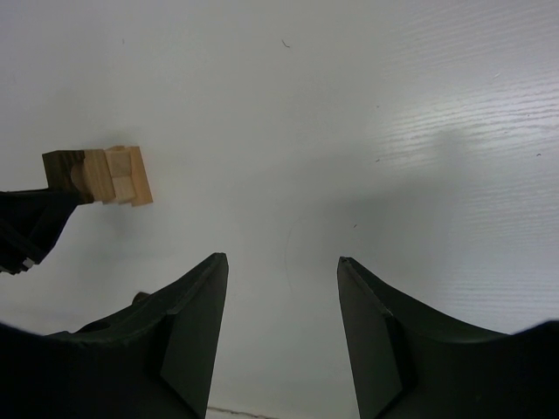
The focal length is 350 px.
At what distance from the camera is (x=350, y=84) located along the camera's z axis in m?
0.317

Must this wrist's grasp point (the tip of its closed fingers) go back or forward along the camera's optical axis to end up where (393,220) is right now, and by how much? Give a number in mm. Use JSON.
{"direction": "forward", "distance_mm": 176}

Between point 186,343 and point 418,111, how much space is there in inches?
11.04

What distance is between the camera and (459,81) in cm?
28.1

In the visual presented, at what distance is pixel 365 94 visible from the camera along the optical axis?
1.030ft

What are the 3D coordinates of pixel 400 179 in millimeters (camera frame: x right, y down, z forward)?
(105, -32, 315)

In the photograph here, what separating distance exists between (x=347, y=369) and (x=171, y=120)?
35.0 centimetres

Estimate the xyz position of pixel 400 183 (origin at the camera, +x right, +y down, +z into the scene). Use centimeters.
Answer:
(10.5, -2.8, 31.6)

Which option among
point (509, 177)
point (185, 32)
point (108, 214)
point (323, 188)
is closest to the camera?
point (509, 177)

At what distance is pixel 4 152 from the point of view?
1.855 feet

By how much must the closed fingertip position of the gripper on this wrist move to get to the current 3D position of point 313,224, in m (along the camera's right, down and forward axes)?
(0.031, -0.010, 0.211)

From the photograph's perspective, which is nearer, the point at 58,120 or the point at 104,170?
the point at 104,170

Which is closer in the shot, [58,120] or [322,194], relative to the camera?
[322,194]

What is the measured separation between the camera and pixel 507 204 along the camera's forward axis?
28.3 cm

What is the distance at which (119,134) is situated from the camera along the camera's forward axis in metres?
0.450

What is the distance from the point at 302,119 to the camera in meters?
0.343

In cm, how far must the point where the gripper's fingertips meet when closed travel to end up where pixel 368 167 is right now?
20.5

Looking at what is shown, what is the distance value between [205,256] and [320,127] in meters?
0.212

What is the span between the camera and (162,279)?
46.7cm

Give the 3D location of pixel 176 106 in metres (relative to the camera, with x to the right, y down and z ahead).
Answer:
(-0.129, -0.126, 0.404)

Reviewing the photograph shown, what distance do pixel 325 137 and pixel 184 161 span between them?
17.9cm

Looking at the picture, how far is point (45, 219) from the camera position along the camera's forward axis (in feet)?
1.063

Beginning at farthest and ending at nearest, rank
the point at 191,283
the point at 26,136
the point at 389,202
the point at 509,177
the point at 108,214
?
the point at 26,136, the point at 108,214, the point at 389,202, the point at 509,177, the point at 191,283

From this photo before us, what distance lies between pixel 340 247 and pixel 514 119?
0.186 metres

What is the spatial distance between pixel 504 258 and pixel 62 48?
0.586 meters

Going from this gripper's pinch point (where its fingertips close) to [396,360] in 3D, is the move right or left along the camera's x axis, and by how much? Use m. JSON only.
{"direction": "right", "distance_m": 0.026}

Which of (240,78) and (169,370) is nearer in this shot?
(169,370)
